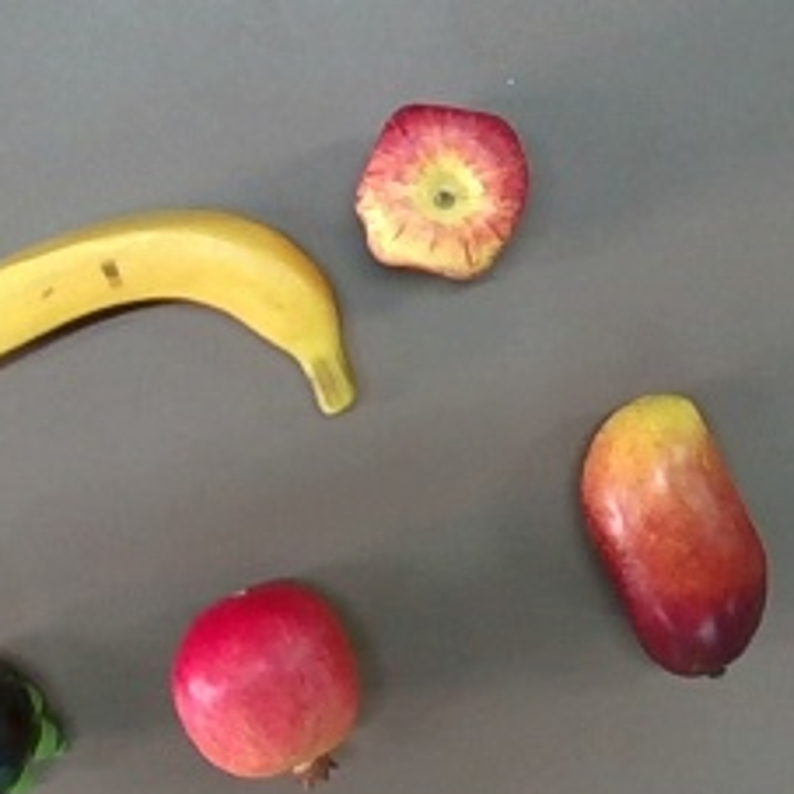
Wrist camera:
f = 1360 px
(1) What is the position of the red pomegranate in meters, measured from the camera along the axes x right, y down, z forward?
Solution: (-0.040, 0.108, 0.537)
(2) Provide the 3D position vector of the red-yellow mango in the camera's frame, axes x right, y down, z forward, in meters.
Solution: (0.122, 0.052, 0.542)
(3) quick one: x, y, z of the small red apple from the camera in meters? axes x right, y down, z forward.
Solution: (0.028, -0.081, 0.506)
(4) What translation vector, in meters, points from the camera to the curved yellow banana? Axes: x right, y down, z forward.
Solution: (-0.095, -0.048, 0.547)
